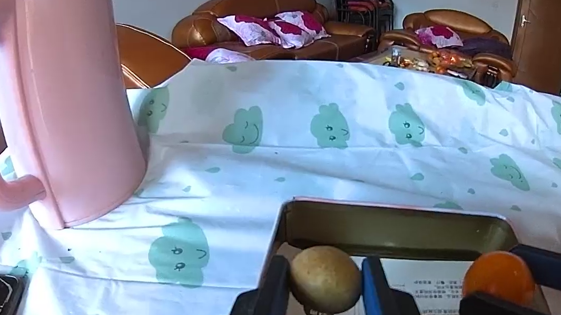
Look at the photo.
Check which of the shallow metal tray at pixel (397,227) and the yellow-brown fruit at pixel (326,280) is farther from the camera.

The shallow metal tray

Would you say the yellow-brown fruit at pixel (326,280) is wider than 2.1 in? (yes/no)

No

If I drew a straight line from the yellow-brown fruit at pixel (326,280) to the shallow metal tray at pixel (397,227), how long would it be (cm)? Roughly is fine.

11 cm

